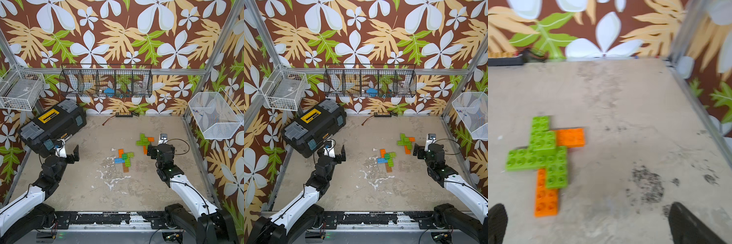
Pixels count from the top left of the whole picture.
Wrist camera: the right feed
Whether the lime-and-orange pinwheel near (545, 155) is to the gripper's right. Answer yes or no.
no
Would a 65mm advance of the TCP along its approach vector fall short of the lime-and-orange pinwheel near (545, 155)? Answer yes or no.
yes
